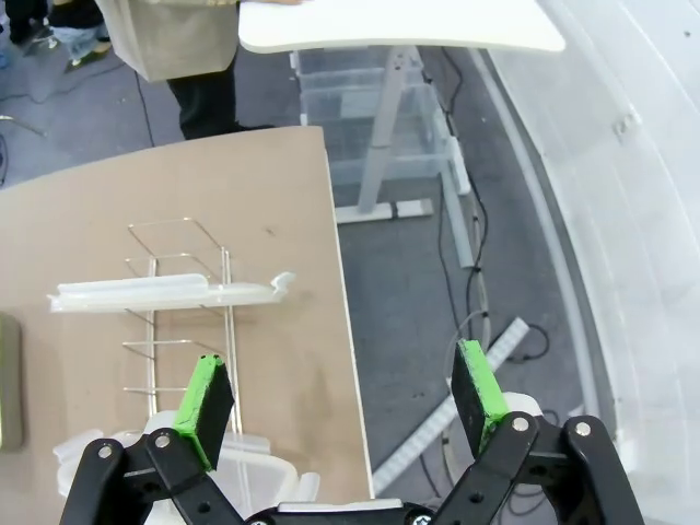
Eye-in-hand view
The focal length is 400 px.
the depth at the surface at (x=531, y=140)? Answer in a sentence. From the lens, the surface at (x=531, y=140) is about 1.59 meters away.
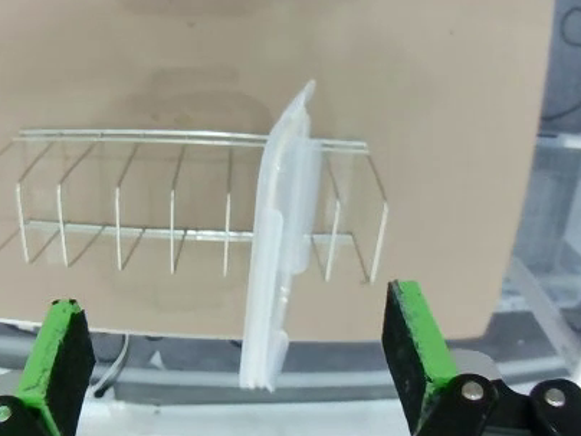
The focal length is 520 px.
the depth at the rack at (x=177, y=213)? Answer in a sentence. From the lens, the rack at (x=177, y=213) is about 0.45 meters away.
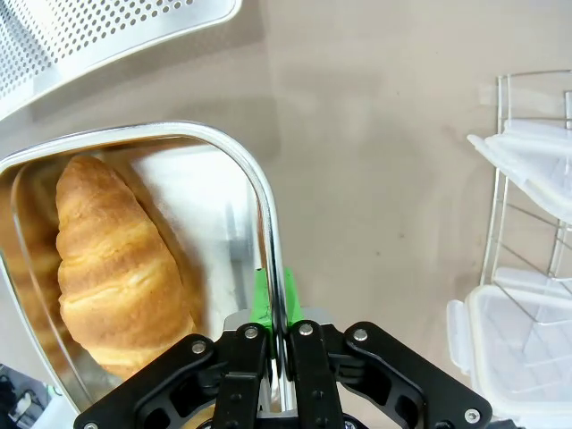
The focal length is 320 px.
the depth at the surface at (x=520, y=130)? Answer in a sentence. From the lens, the surface at (x=520, y=130) is about 0.23 meters away.
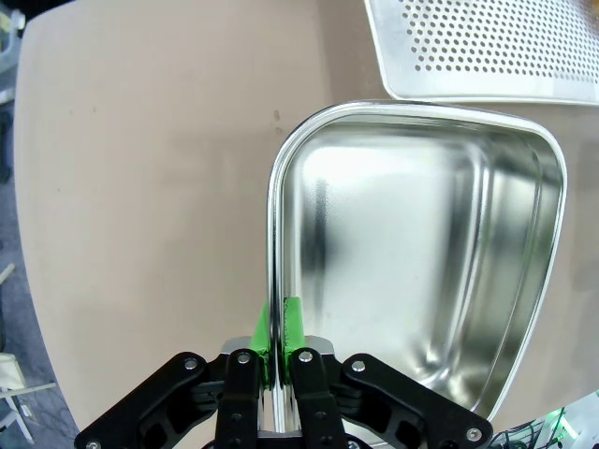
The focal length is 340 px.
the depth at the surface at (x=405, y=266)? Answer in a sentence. From the lens, the surface at (x=405, y=266) is about 0.24 meters away.
